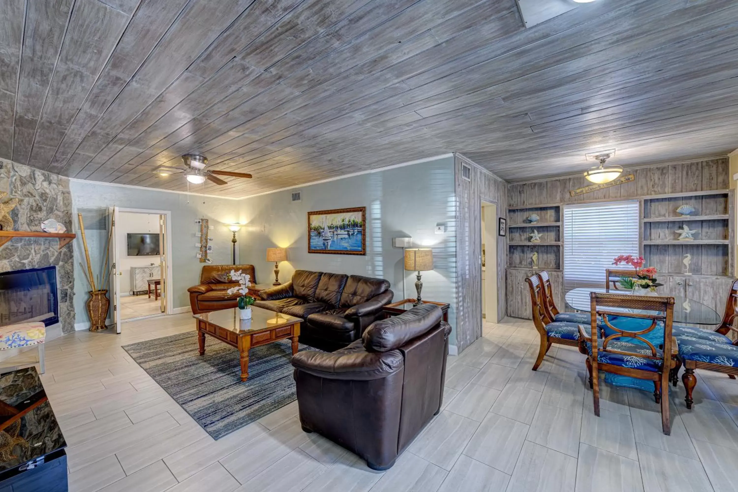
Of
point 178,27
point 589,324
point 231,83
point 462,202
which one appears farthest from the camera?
point 462,202

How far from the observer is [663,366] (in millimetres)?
2279

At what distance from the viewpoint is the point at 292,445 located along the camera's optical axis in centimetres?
217

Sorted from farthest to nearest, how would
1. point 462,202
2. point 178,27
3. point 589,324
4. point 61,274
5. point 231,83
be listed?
point 61,274
point 462,202
point 589,324
point 231,83
point 178,27

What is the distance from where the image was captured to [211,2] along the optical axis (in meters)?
1.36

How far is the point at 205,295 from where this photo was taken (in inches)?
225

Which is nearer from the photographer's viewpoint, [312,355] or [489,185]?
[312,355]

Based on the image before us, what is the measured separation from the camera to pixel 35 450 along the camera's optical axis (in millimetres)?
1388

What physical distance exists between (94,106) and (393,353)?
294cm

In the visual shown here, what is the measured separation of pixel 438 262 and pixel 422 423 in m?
2.16

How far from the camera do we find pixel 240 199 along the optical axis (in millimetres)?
7285

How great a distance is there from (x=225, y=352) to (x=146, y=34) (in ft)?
11.7

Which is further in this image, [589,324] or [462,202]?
[462,202]

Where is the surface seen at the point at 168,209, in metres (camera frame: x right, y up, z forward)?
(-4.09, 0.74, 6.16)

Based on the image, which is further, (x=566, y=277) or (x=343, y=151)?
(x=566, y=277)

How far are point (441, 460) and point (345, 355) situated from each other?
95cm

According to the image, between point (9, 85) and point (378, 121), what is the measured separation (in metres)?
2.59

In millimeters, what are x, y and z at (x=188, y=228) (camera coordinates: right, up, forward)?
(-3861, 372, 6484)

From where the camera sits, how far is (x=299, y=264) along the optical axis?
5863 millimetres

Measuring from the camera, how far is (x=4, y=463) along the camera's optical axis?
130cm

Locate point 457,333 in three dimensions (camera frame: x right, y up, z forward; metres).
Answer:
(1.15, -1.14, 3.93)

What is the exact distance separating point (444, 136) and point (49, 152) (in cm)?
454

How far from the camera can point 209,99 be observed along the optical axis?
7.45 feet
